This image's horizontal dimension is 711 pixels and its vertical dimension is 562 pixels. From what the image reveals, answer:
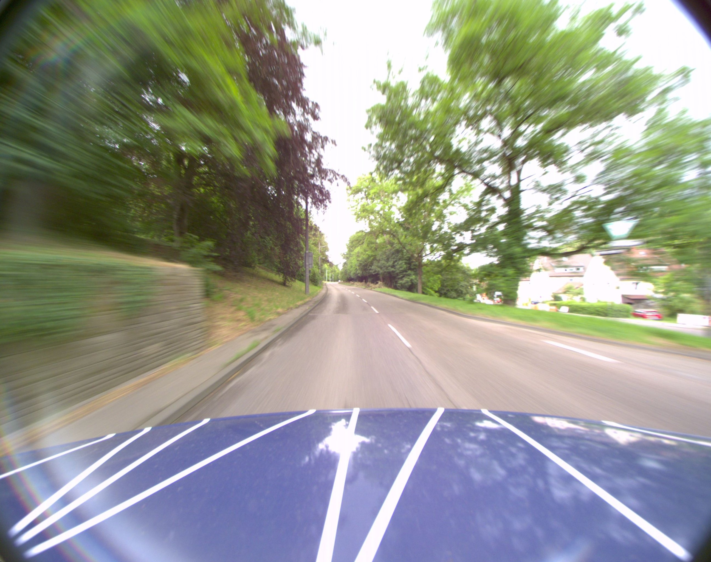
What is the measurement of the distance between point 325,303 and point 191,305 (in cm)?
1269

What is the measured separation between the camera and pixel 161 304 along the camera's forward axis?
446cm

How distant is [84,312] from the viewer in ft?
10.4

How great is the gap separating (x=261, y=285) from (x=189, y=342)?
13919mm

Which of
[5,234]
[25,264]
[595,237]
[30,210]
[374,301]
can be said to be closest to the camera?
[25,264]

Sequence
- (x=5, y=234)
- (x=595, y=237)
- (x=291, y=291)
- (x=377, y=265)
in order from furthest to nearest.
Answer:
(x=377, y=265) → (x=291, y=291) → (x=595, y=237) → (x=5, y=234)

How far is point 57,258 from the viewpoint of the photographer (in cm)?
368

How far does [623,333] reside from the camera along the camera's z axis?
672cm

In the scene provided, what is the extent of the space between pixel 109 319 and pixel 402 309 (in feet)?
39.7

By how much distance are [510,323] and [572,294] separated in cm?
5399

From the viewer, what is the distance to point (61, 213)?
4865 mm

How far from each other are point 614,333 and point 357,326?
7374 mm

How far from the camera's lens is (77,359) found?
3.07 metres

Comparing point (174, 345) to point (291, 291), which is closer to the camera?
point (174, 345)

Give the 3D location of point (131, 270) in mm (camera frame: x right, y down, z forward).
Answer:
(-3732, -227, 4138)

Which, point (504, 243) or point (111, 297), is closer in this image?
point (111, 297)

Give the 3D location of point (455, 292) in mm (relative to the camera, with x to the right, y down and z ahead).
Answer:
(19516, 1812, 49580)

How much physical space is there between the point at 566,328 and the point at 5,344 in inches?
428

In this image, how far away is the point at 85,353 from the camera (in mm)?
3157

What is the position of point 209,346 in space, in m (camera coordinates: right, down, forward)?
(-3.47, 1.47, 5.90)

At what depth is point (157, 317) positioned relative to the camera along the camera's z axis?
4.31 meters

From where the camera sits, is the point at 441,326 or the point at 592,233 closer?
the point at 441,326

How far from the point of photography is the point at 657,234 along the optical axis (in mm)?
8697
